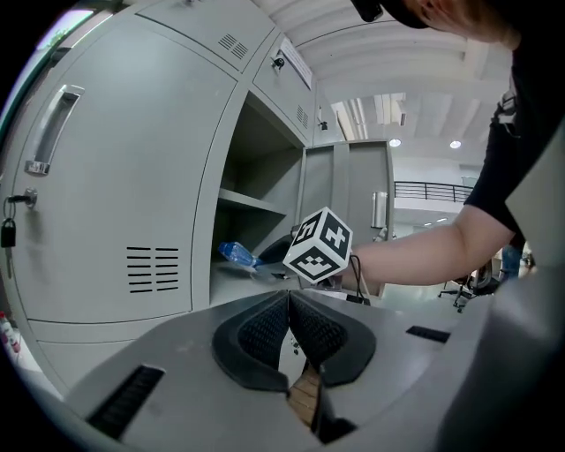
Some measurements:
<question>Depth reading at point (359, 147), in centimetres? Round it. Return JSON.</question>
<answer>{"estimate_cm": 32}</answer>
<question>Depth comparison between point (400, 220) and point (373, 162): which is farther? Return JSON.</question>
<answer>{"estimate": "point (400, 220)"}</answer>
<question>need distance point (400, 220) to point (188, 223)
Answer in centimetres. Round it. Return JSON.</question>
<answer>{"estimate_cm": 739}</answer>
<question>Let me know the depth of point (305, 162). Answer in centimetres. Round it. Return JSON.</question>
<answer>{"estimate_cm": 40}</answer>
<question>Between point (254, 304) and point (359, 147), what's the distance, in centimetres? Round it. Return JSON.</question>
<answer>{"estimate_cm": 43}</answer>
